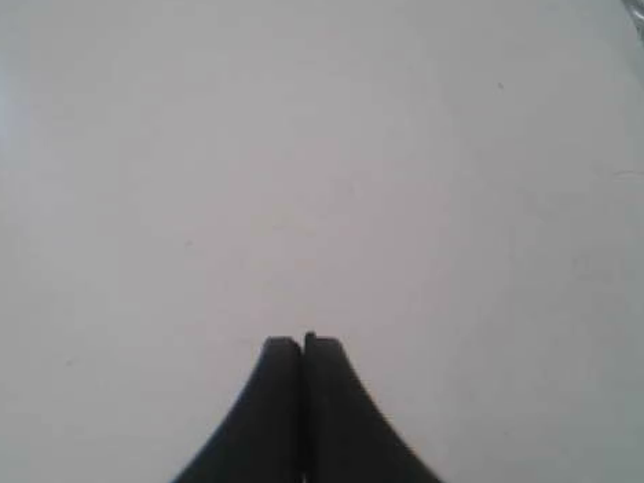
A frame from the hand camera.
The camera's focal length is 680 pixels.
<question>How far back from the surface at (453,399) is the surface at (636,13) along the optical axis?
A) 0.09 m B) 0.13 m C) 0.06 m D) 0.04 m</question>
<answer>C</answer>
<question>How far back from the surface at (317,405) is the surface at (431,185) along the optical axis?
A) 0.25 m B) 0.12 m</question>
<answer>A</answer>
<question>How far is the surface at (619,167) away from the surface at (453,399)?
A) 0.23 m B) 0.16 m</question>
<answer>B</answer>
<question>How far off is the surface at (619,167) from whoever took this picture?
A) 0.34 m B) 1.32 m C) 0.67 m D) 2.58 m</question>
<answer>A</answer>
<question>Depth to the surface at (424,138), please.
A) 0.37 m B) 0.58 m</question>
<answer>A</answer>
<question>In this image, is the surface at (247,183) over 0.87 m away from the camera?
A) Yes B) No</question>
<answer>B</answer>
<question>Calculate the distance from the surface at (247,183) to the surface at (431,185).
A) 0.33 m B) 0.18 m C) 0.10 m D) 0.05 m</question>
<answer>C</answer>
